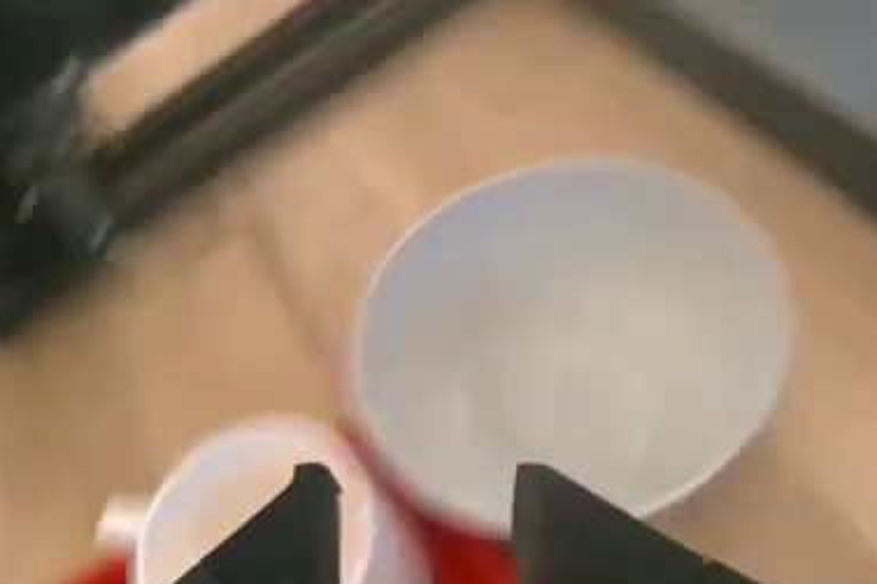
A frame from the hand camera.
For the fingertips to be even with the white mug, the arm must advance 13.8 centimetres.
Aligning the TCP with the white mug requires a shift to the left.
